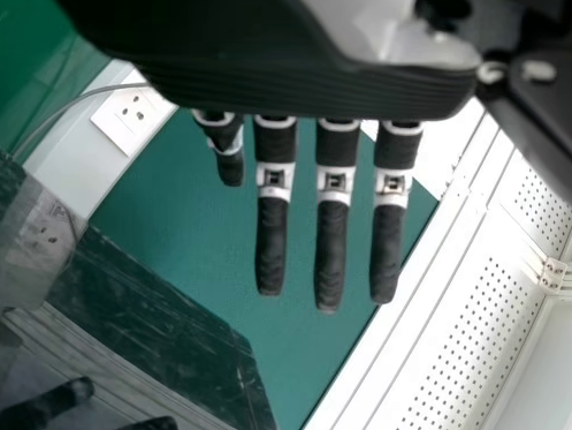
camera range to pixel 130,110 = 60.2 cm
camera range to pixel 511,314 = 78.7 cm
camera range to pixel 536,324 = 78.3 cm
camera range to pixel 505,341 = 77.4 cm
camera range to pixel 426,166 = 78.9 cm
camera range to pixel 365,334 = 71.7 cm
